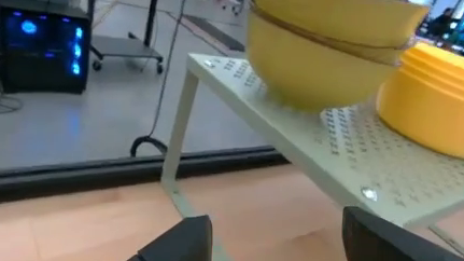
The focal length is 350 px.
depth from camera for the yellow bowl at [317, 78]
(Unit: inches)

8.6

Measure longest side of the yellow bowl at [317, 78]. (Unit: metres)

0.090

